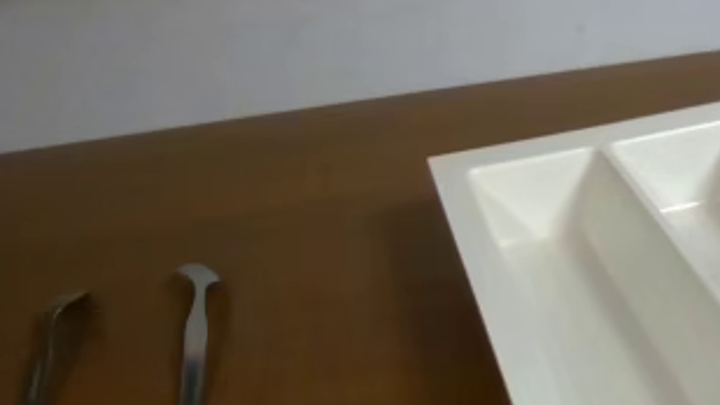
Determine whether point x=285, y=15 is positioned at a distance of less than 800 mm from the camera. Yes or no?

Yes.

Estimate depth: point x=159, y=378. Use mm.

I'd estimate 373 mm.

Judging by depth only, is point x=276, y=70 nearer to the viewer than point x=89, y=331? Yes or no?

No.

Please report the distance between the lens and point x=392, y=387. Use mm.

Looks like 338 mm.

Estimate depth: point x=362, y=354. Use mm.

It's 360 mm away.

Depth estimate for point x=108, y=33, please. Use mm.

Roughly 590 mm from the viewpoint.

